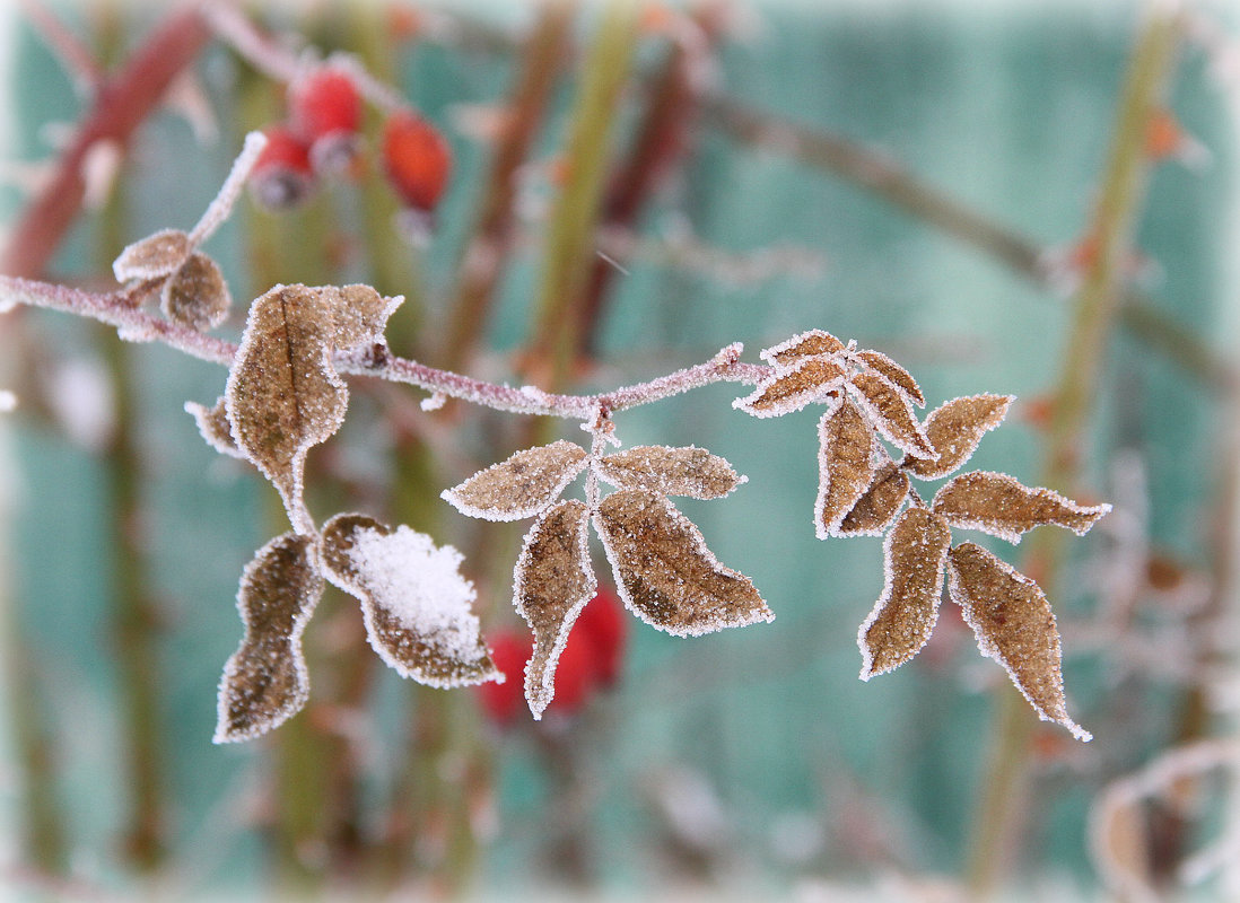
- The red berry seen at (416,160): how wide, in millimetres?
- 11 millimetres
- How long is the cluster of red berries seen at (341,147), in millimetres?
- 29 millimetres
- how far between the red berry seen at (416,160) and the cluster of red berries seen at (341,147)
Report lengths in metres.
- 0.012 metres
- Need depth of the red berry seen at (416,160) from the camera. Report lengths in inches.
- 9.4 inches
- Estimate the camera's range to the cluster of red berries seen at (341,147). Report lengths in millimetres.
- 241 millimetres
